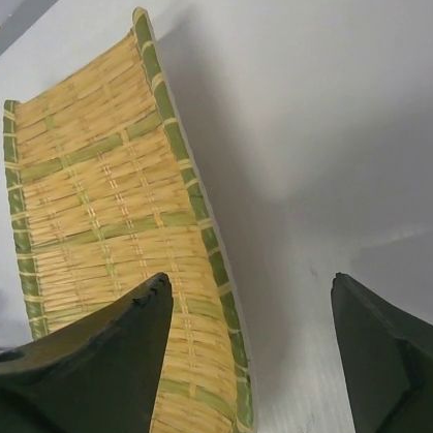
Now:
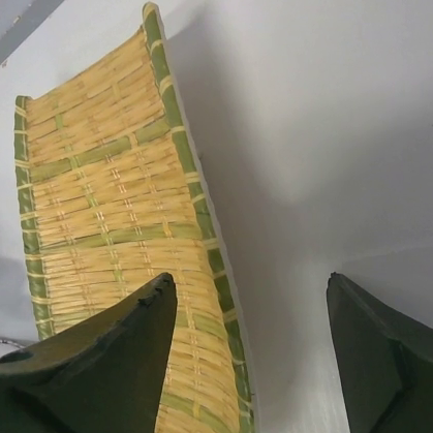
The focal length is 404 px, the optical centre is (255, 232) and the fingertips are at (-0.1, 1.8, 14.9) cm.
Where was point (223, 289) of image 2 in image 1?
[217, 264]
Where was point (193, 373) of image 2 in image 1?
[188, 356]
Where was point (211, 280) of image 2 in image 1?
[204, 261]
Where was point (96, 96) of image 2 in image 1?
[87, 97]
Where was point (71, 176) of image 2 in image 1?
[62, 175]
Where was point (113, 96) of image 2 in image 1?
[104, 96]
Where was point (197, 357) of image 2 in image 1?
[192, 339]
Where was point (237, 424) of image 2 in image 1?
[234, 394]
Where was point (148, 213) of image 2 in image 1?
[139, 206]
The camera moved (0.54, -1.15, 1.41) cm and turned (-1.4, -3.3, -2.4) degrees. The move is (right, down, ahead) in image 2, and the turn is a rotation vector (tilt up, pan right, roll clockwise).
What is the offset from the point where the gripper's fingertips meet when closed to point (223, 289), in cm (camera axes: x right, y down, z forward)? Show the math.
Match in image 1: (217, 264)
Lens distortion: small
Corrected for the turn = (217, 264) rotated by (1.4, 3.3, 2.4) degrees = (239, 253)
Shift in y = 253 - 289 = -36 px
Pixels from centre = 253 - 232 = 21 px
Depth = (focal length * move down - pixels from centre * move ahead) / shift = (404 * (-1.15) - 21 * 1.41) / (-36) = (-464.6 - 29.61) / (-36) = -494.21 / (-36) = 13.7 cm
Right of the camera = (x - centre x) * depth / focal length = (223 - 255) * 13.7 / 404 = -1.1 cm
Down from the camera = (y - centre y) * depth / focal length = (289 - 232) * 13.7 / 404 = 1.9 cm
Offset = (right, down, depth) - fingertips = (-1.1, 1.9, 13.7) - (-0.1, 1.8, 14.9) = (-1.0, 0.1, -1.2) cm
Would the fingertips close on that exact spot? yes
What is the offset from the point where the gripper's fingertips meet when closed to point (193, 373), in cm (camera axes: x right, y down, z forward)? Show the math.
Match in image 1: (188, 356)
Lens distortion: small
Corrected for the turn = (188, 356) rotated by (1.4, 3.3, 2.4) degrees = (207, 342)
Shift in y = 342 - 373 = -31 px
Pixels from centre = 342 - 232 = 110 px
Depth = (focal length * move down - pixels from centre * move ahead) / shift = (404 * (-1.15) - 110 * 1.41) / (-31) = (-464.6 - 155.1) / (-31) = -619.7 / (-31) = 20.0 cm
Right of the camera = (x - centre x) * depth / focal length = (193 - 255) * 20.0 / 404 = -3.1 cm
Down from the camera = (y - centre y) * depth / focal length = (373 - 232) * 20.0 / 404 = 7.0 cm
Offset = (right, down, depth) - fingertips = (-3.1, 7.0, 20.0) - (-0.1, 1.8, 14.9) = (-3.0, 5.2, 5.1) cm
Would the fingertips close on that exact spot? no
